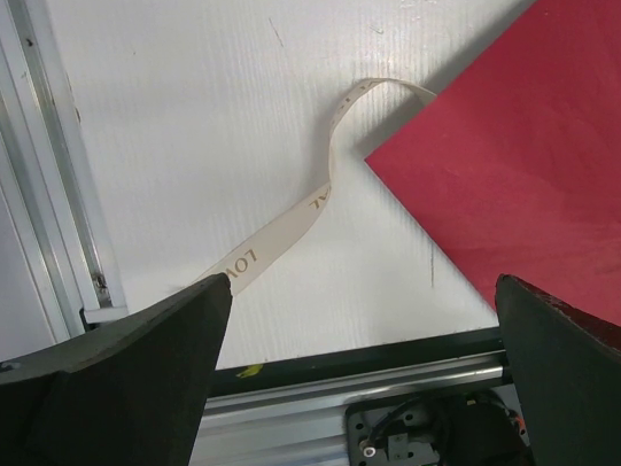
- Teleop check — nudging the hand 2 in forward, would it still be short of the cream ribbon near [253, 257]?
- yes
- The cream ribbon near [253, 257], left of the hand or right of it?
- left
